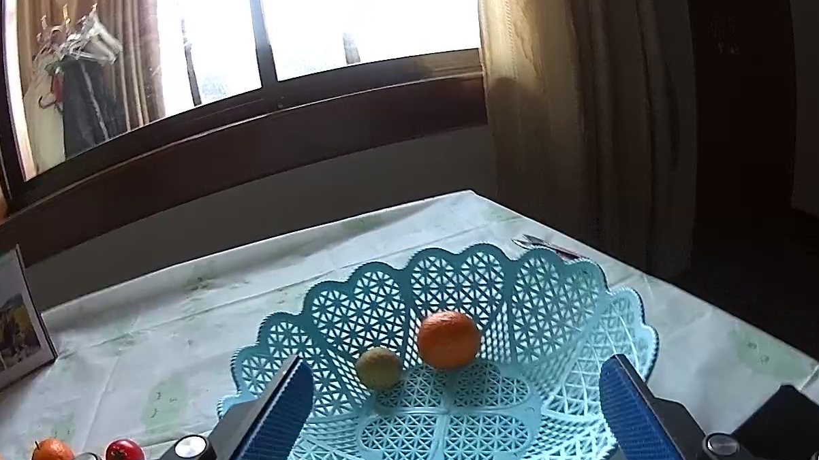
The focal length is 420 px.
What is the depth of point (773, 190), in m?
1.54
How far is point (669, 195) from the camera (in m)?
0.96
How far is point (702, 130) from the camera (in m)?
1.19
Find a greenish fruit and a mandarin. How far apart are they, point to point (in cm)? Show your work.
Greenish fruit: at (379, 367), depth: about 23.9 cm
Mandarin: at (449, 340), depth: about 24.4 cm
Offset across the image: about 4.4 cm
Depth offset = 24.4 - 23.9 = 0.5 cm
Total distance = sqrt(offset across the image^2 + depth offset^2) = sqrt(4.4^2 + 0.5^2) = 4.4 cm
